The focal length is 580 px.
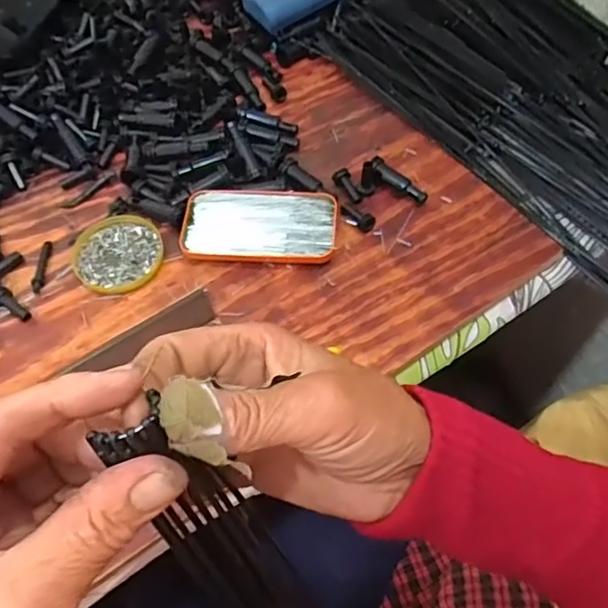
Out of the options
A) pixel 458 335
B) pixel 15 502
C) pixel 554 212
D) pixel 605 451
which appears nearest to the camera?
pixel 15 502

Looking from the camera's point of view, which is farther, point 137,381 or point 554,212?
point 554,212

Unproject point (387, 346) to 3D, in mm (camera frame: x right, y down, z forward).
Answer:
(72, 37, 502)

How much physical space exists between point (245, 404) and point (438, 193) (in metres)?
0.438

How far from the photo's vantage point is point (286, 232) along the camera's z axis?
21.88 inches

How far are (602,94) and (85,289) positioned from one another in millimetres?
562

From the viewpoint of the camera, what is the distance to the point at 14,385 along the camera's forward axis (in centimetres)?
49.8

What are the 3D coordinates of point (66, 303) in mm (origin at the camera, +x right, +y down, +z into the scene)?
(-220, 0, 539)

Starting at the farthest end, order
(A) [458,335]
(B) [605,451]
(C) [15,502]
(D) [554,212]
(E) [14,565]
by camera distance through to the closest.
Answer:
(B) [605,451], (D) [554,212], (A) [458,335], (C) [15,502], (E) [14,565]

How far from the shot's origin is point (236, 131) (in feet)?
1.967

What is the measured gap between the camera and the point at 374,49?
687 millimetres

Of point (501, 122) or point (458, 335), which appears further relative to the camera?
point (501, 122)

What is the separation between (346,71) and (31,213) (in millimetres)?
387

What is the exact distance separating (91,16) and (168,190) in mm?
277

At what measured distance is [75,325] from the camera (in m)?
0.528

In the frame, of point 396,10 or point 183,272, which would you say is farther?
point 396,10

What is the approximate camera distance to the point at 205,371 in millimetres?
226

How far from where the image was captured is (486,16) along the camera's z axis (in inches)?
26.60

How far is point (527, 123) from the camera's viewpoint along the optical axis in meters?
0.628

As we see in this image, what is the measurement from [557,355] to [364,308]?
638mm

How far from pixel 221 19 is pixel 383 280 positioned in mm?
440

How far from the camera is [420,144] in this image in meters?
0.625

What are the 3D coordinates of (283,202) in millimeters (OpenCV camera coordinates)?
(-21, -100, 578)
